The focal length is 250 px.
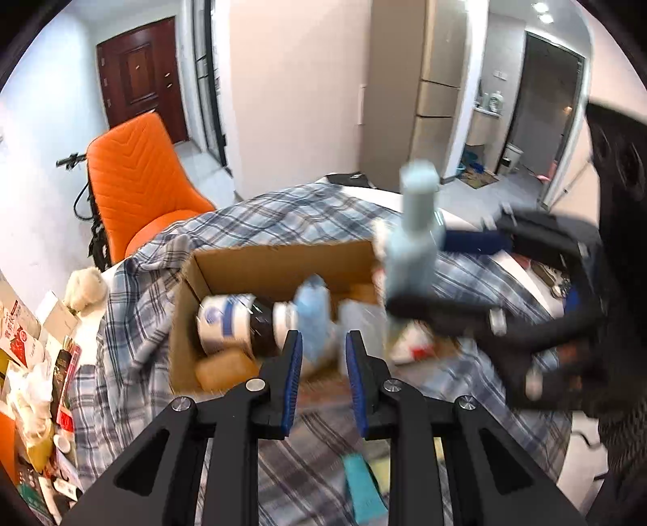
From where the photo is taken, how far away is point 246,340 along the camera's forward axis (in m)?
0.178

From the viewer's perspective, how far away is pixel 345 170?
1897 mm

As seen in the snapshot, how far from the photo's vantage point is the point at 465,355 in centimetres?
24.3

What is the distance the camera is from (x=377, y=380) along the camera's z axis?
0.275 ft

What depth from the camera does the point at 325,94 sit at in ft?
4.371

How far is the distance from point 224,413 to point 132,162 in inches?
42.12

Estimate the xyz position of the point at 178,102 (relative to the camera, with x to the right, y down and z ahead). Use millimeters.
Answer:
(-2134, -2517, 2549)

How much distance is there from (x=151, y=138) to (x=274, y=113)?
0.804 meters

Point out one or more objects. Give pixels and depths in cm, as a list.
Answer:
- cardboard box (279, 263): 23.8 cm

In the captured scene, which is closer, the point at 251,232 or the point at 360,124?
the point at 251,232

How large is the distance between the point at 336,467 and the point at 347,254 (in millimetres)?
205

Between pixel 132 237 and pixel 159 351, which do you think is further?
pixel 132 237

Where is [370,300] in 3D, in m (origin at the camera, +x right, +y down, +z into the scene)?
(0.045, 0.025, 0.233)

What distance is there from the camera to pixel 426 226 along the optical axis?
0.299 ft

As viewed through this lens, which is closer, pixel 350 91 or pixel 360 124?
pixel 350 91

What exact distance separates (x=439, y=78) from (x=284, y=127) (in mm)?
1066

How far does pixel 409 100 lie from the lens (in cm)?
121.8

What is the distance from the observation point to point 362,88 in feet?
4.679
